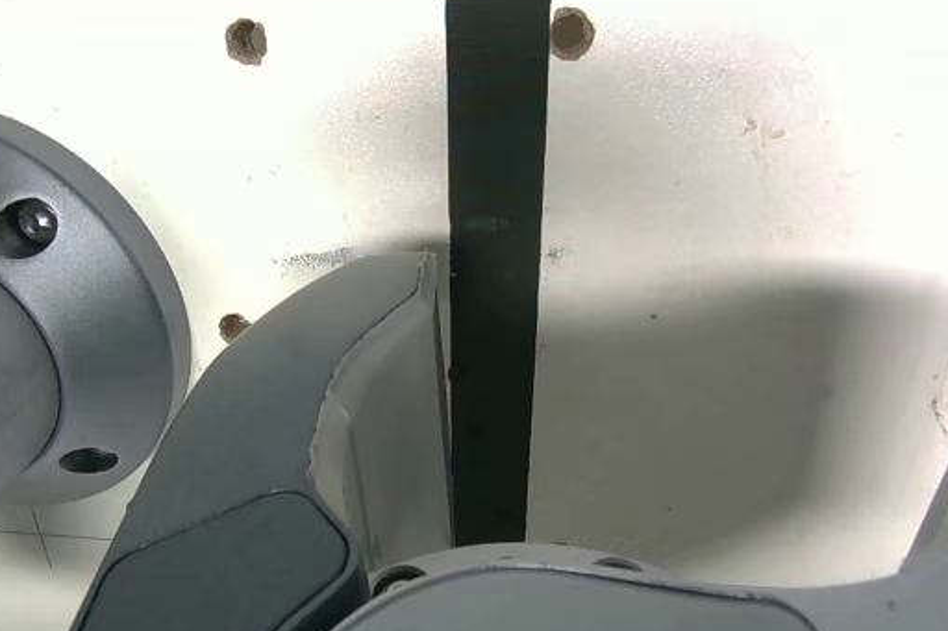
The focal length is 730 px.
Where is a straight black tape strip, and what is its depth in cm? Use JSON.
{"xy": [498, 17], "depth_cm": 13.8}
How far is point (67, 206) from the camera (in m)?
0.153
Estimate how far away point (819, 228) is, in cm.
15.0
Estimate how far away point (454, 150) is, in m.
0.150
